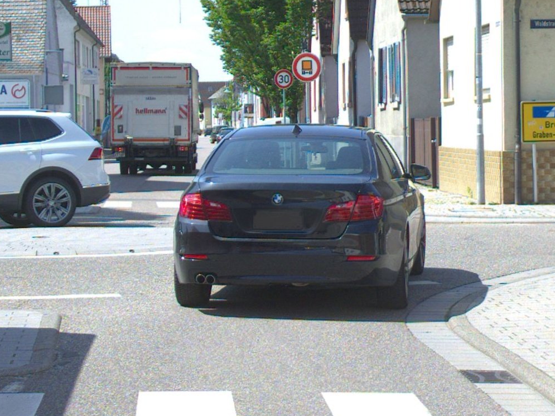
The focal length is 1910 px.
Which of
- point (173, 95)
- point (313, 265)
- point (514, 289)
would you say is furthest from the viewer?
point (173, 95)

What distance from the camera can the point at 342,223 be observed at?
14.2 metres

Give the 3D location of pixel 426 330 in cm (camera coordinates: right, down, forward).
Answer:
(110, 90, 1412)

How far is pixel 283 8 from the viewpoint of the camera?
5938 centimetres

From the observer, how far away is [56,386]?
11.0 meters

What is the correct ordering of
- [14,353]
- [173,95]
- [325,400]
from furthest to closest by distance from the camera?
[173,95] > [14,353] > [325,400]

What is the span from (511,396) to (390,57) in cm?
4330

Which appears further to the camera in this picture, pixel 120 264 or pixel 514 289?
pixel 120 264

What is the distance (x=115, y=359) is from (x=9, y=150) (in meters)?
14.5

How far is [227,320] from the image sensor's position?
14578mm

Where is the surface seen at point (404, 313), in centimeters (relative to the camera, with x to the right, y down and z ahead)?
(100, 82, 1495)

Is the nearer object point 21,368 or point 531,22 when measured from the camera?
point 21,368

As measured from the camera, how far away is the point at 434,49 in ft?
151

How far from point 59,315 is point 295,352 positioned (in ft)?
8.64

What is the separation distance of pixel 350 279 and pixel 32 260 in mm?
6647

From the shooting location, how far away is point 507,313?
1485cm

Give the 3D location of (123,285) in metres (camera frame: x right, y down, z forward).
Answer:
(-1.41, 0.70, 17.55)

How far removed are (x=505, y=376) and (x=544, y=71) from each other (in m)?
21.4

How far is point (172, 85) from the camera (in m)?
59.9

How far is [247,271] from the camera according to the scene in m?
14.3

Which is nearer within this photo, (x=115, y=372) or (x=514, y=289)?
(x=115, y=372)

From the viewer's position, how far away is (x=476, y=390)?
11.0 metres

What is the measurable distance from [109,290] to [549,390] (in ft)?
22.2
